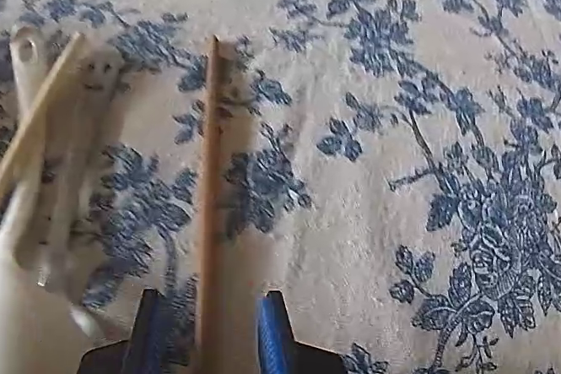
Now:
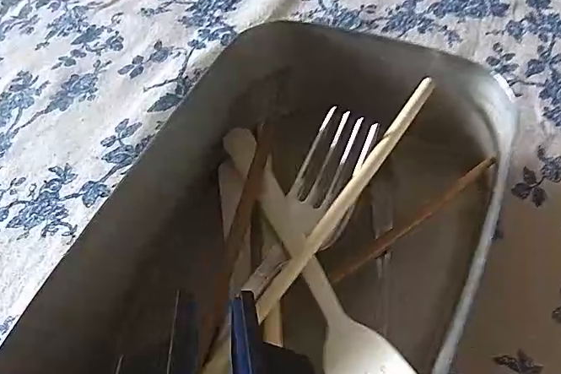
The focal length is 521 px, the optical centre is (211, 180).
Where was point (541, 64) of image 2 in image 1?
out of view
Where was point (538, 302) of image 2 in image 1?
out of view
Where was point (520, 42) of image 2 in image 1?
out of view
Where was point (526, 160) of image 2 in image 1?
out of view
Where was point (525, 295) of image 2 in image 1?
out of view
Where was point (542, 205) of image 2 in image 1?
out of view
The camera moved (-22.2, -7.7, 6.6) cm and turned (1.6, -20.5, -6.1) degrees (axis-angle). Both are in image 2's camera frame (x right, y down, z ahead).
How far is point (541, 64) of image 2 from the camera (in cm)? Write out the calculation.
Same point in image 1: out of view, so can't triangulate
Estimated depth ≈ 24.9 cm
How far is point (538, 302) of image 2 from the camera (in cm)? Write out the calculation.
Same point in image 1: out of view, so can't triangulate
Estimated depth ≈ 17.3 cm
